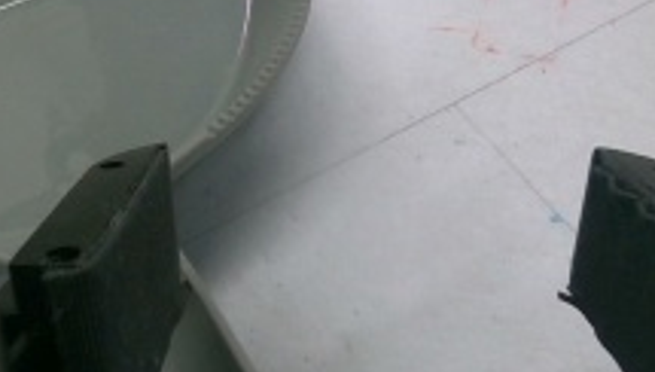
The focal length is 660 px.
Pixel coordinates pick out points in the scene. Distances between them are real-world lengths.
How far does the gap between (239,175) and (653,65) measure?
12.0cm

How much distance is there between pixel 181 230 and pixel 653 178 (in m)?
0.107

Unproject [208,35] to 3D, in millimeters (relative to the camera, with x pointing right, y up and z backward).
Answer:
(-34, 43, -198)

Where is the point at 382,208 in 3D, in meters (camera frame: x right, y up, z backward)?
(0.014, -0.006, -0.164)

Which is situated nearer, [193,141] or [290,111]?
[193,141]

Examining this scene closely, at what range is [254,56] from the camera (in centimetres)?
18.4

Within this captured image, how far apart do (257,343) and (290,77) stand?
0.079 m

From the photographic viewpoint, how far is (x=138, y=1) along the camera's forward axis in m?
0.207

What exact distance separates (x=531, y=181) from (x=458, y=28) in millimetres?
56

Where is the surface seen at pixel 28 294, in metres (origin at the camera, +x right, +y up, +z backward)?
(-0.034, -0.012, -0.075)

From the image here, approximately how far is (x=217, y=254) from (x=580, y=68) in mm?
113

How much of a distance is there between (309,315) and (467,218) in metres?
0.046

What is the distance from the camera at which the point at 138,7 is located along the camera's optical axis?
20.5 cm

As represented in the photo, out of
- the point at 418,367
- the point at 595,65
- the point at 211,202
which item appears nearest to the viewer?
the point at 418,367

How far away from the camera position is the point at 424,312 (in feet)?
0.484

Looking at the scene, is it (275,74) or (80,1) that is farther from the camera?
(80,1)

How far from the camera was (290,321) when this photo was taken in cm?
14.7

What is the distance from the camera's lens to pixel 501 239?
0.158 meters

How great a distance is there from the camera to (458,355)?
0.141m

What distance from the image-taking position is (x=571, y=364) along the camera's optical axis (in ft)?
0.457

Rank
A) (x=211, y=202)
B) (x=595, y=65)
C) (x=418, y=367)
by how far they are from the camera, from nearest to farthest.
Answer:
(x=418, y=367), (x=211, y=202), (x=595, y=65)

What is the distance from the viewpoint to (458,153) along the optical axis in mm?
173
